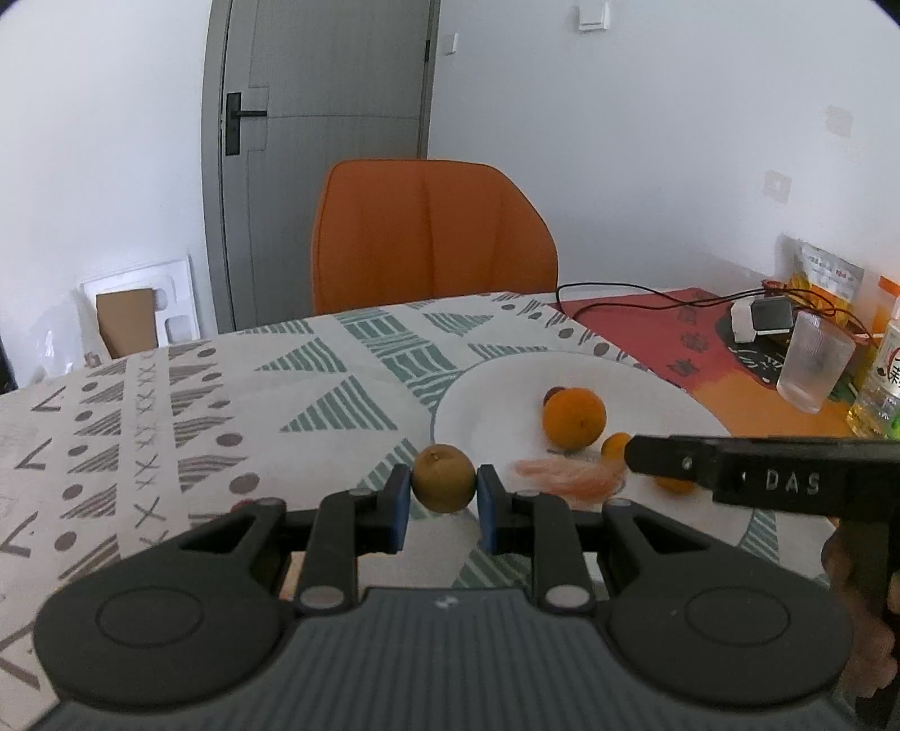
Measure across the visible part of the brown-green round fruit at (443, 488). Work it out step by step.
True size ≈ 2.5 cm
Edge pixels: (443, 444), (443, 512)
Size in pixels = 512 − 444 = 68 px
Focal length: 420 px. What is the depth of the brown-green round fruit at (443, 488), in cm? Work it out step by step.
Distance from the camera = focal length × true size ÷ size in pixels = 420 × 2.5 ÷ 68 = 15.4 cm
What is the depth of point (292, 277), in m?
1.521
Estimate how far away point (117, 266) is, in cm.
112.8
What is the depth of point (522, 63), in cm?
98.2
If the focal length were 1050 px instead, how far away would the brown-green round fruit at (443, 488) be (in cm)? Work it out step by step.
Distance from the camera = focal length × true size ÷ size in pixels = 1050 × 2.5 ÷ 68 = 38.6 cm
